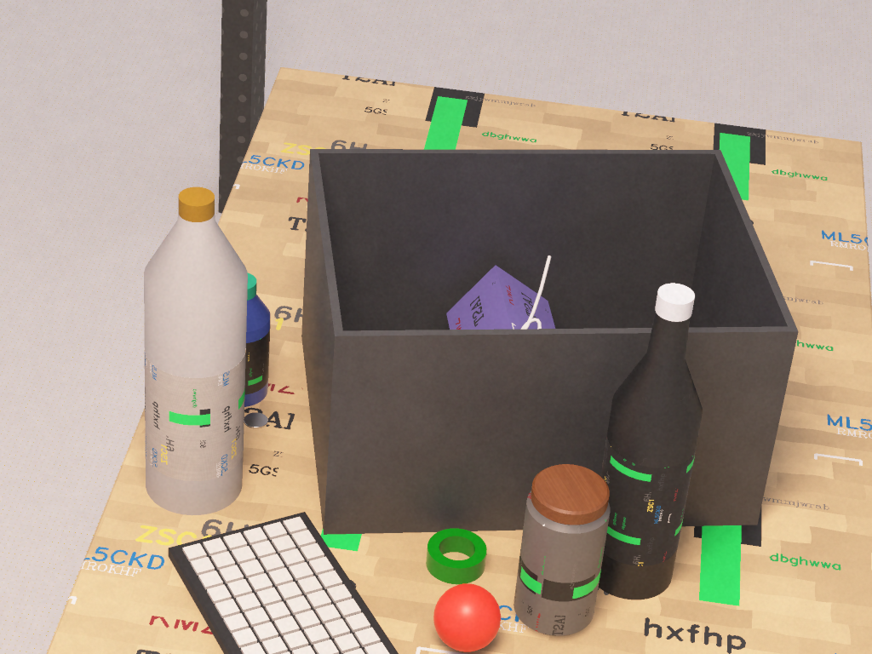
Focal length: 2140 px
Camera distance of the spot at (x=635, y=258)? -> I'd estimate 2.14 m.
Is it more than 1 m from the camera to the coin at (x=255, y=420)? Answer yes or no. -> Yes
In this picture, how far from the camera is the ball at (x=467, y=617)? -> It's roughly 1.77 m from the lens.
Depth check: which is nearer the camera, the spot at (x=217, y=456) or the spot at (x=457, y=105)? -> the spot at (x=217, y=456)
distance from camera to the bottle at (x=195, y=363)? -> The bottle at (x=195, y=363) sits about 1.82 m away.
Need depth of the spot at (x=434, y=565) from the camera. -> 1.87 m or so.
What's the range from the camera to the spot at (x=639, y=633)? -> The camera is 1.84 m from the spot at (x=639, y=633).
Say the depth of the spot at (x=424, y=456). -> 1.87 m, roughly.
